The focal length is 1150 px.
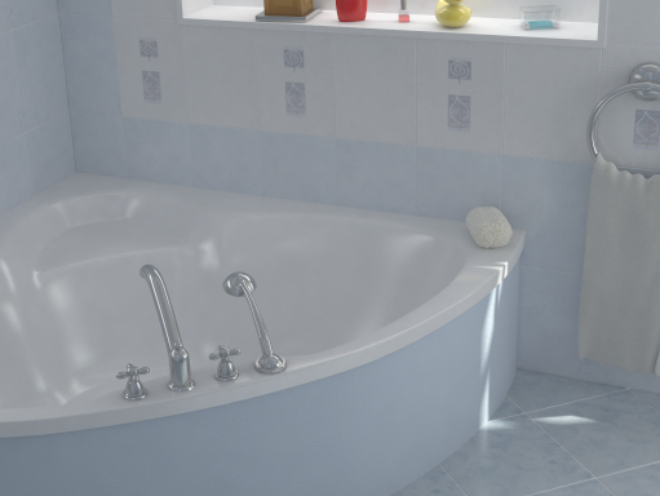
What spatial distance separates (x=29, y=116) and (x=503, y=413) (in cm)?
172

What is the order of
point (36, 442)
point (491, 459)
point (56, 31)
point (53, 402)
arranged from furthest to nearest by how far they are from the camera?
point (56, 31) → point (53, 402) → point (491, 459) → point (36, 442)

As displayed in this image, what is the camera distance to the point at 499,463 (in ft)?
10.0

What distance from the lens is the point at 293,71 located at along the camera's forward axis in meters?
3.41

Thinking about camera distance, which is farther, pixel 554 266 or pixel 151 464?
pixel 554 266

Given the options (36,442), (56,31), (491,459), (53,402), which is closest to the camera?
(36,442)

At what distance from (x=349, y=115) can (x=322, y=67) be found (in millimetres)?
163

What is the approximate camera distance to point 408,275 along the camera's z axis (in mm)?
3366

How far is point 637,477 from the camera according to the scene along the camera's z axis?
299 cm

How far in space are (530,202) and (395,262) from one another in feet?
1.39

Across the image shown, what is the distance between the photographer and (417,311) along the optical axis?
113 inches

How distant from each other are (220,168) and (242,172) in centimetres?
8

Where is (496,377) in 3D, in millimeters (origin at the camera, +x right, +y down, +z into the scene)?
(458, 358, 3239)

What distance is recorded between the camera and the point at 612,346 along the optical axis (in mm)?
3278

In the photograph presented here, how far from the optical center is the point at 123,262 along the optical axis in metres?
3.45

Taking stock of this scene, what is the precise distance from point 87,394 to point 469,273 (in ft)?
3.85

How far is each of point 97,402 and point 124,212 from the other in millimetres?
1307

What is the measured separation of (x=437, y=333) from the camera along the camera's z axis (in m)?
2.88

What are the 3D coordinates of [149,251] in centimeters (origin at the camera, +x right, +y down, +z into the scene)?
(-55, 1, 347)

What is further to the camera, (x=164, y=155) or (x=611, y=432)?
(x=164, y=155)

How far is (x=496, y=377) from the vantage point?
10.6 feet

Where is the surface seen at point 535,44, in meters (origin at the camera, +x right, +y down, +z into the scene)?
(0.55, -0.55, 3.10)

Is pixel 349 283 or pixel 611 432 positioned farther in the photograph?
pixel 349 283
